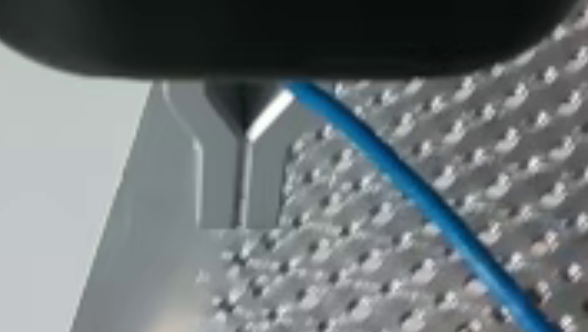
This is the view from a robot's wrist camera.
So how far is pixel (x=416, y=300) from pixel (x=499, y=131)?
[a] 11.5 centimeters
[b] 7.7 centimeters
[c] 17.3 centimeters
[b] 7.7 centimeters
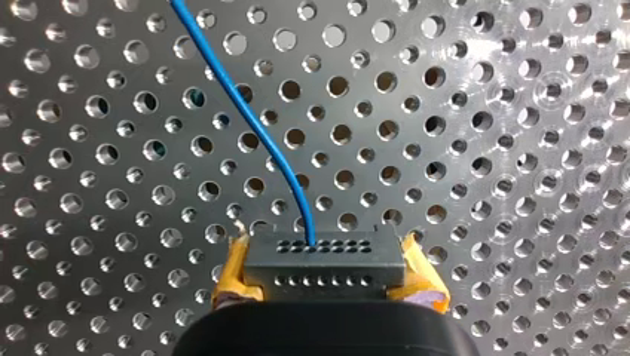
So how far is pixel (x=274, y=327) from pixel (x=446, y=64)?
[a] 3.3 centimeters
[b] 5.4 centimeters
[c] 14.6 centimeters
[d] 8.9 centimeters
[c] 14.6 centimeters
